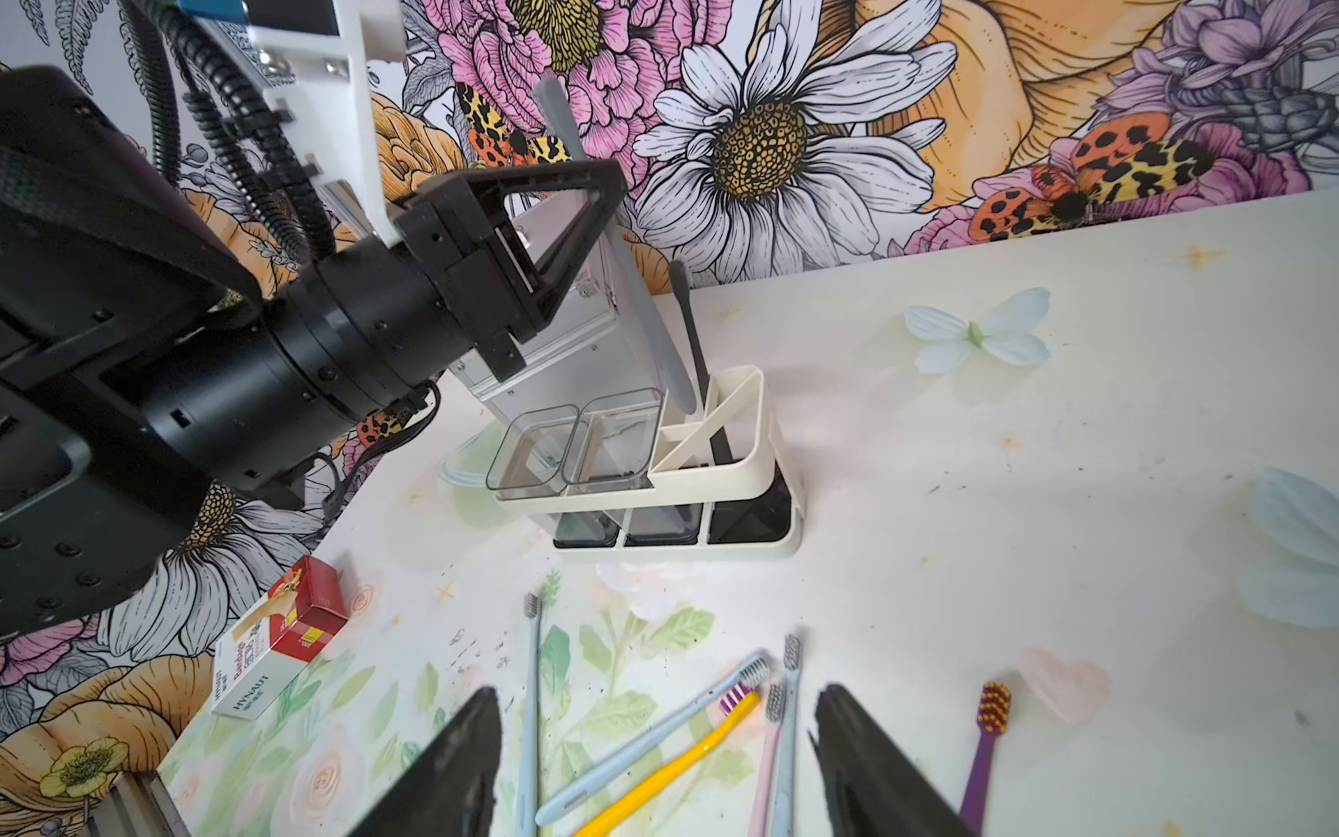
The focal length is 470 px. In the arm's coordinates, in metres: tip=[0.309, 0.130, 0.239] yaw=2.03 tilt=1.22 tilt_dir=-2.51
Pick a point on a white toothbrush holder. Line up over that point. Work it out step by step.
White toothbrush holder: pixel (761, 464)
Spot straight below the gripper: (849, 816)
Error right in the picture ≈ 0.003 m
Error up in the picture ≈ 0.151 m
Picture right, in the arm's axes = (cos(yaw), sin(yaw)) = (cos(2.03), sin(2.03)) = (-0.443, 0.896)
Picture up, in the arm's axes = (-sin(yaw), cos(yaw)) = (-0.896, -0.443)
Move = error right · picture right + error up · picture up = 0.003 · (-0.443, 0.896) + 0.151 · (-0.896, -0.443) = (-0.137, -0.064) m
Target = tip + move = (0.309, 0.130) + (-0.137, -0.064) = (0.172, 0.066) m
Distance to move = √((-0.137)² + (-0.064)²) = 0.151 m
Lined up before moving (within 0.02 m)? 0.151 ≥ 0.02, so no
